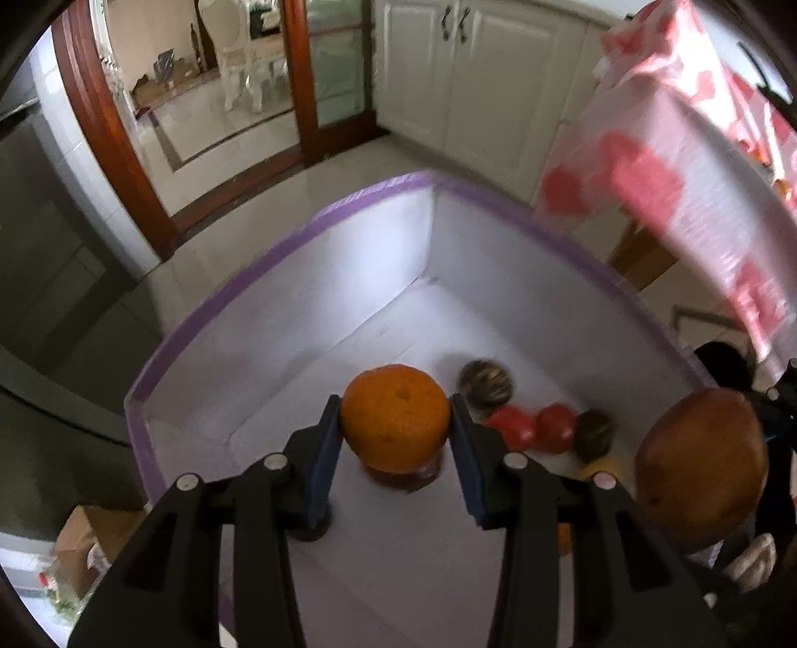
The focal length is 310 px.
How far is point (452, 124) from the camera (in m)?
0.898
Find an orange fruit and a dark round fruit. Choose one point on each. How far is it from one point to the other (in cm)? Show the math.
Orange fruit: at (394, 410), depth ≈ 10.1 cm
Dark round fruit: at (593, 426), depth ≈ 20.2 cm
Offset in the image plane ≈ 16.7 cm
Depth offset = 20.2 − 10.1 = 10.1 cm
Distance = √(offset in the image plane² + depth offset²) = √(16.7² + 10.1²) = 19.5 cm
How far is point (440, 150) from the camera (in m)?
1.031
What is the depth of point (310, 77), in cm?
90.1
